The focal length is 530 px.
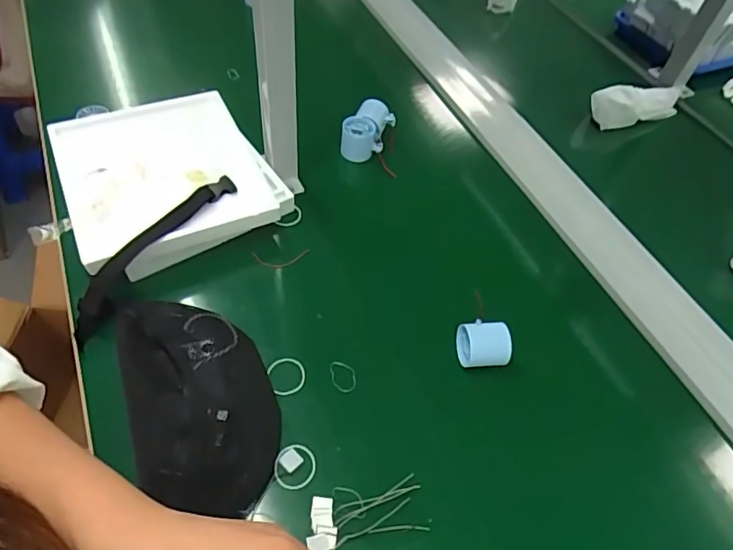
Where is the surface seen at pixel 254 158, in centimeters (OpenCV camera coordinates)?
(-16.0, -16.5, 74.7)

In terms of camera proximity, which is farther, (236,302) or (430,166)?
(430,166)

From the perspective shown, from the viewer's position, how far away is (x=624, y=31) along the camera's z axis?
4.313 ft

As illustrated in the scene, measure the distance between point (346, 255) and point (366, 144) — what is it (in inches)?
19.91

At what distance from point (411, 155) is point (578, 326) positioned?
730 mm

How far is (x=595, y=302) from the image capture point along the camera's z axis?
4.959 ft

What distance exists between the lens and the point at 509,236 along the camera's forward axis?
4.744 ft

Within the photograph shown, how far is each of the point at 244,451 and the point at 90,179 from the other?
44.8 cm

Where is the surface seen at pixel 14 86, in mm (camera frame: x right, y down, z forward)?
(-864, -461, 1290)

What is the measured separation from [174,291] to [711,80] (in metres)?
1.233

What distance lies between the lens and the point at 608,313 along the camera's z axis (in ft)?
4.973

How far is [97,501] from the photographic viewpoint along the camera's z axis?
255mm

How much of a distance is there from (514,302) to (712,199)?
0.551m

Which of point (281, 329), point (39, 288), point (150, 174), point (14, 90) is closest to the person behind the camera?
point (150, 174)

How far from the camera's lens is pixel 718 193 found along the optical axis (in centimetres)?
122.5

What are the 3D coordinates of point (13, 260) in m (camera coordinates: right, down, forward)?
(-1.066, -0.044, 1.581)

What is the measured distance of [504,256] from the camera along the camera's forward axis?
4.846 ft

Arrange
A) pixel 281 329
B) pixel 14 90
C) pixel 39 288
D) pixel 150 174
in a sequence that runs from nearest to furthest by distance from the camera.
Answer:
1. pixel 150 174
2. pixel 281 329
3. pixel 39 288
4. pixel 14 90

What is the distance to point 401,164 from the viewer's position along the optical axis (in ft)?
4.277

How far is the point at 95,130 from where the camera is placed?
2.487 ft

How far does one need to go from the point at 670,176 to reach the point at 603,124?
1.089 ft

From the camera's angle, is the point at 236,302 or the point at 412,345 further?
the point at 412,345

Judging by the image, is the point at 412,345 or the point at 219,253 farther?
the point at 412,345
